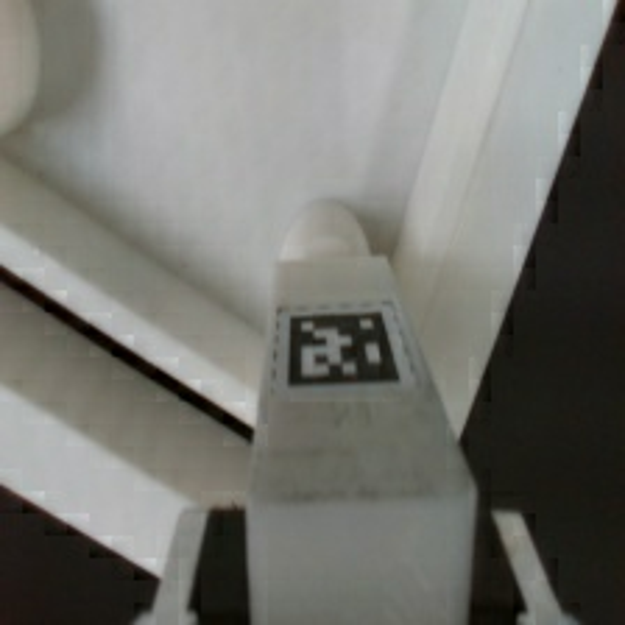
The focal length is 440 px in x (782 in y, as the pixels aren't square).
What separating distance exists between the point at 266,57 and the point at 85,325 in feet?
0.261

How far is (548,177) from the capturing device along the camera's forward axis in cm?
11.8

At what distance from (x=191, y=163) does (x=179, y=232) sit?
1.4cm

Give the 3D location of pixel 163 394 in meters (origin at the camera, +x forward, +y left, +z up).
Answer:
(0.148, 0.052, -0.016)

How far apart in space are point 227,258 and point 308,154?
0.033 metres

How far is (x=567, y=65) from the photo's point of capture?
11.2 cm

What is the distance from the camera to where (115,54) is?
134 millimetres

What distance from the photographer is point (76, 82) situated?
136 millimetres

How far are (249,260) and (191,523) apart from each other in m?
0.075

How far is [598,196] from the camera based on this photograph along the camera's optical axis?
0.147 meters

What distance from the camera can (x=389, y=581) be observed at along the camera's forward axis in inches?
2.48

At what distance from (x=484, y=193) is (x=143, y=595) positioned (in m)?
0.153

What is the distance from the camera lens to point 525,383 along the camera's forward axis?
16.2 cm

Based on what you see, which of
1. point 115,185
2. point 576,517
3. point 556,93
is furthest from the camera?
point 576,517

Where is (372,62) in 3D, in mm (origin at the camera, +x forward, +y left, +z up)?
(136, -17, 43)

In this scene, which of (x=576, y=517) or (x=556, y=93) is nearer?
(x=556, y=93)

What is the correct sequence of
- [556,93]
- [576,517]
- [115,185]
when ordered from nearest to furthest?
1. [556,93]
2. [115,185]
3. [576,517]

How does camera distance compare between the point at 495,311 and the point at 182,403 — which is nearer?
the point at 495,311

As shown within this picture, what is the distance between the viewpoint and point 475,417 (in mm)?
165

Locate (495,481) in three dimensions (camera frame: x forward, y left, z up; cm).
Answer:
(17.0, -6.9, -3.8)

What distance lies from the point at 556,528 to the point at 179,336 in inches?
5.88

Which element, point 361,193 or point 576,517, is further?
point 576,517

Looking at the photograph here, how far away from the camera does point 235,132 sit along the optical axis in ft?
0.458
